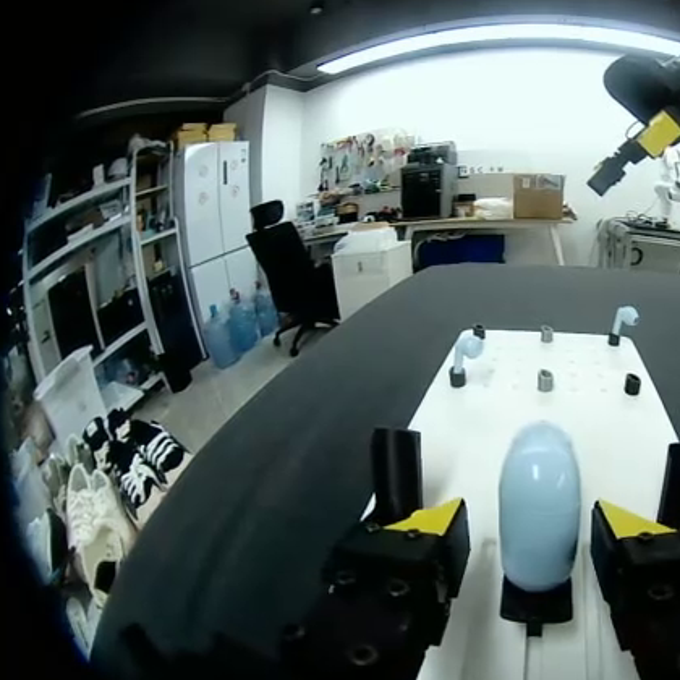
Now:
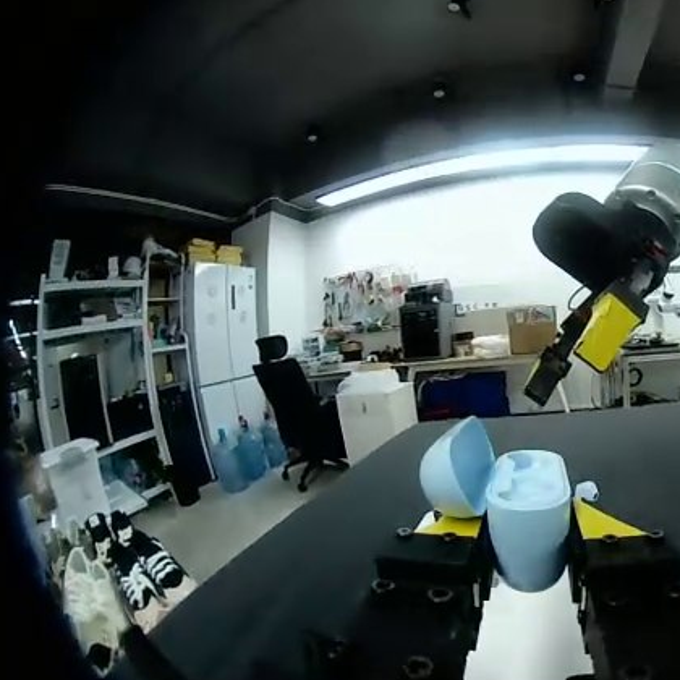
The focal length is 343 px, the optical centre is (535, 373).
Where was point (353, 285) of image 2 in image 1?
[353, 148]
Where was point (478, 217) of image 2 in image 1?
[491, 84]
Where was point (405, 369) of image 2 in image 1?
[403, 228]
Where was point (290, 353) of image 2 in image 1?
[285, 218]
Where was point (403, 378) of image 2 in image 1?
[401, 236]
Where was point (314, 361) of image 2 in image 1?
[309, 225]
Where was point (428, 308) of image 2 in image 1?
[431, 169]
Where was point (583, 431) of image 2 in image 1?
[602, 282]
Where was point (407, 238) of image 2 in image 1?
[413, 101]
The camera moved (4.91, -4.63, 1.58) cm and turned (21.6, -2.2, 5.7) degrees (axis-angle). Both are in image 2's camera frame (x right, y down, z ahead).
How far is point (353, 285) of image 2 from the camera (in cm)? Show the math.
Same point in image 1: (353, 148)
Lens distortion: too large to triangulate
Estimated depth: about 311.4 cm
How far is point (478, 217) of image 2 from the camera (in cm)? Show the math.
Same point in image 1: (491, 84)
Lens distortion: too large to triangulate
Estimated depth: about 301.7 cm
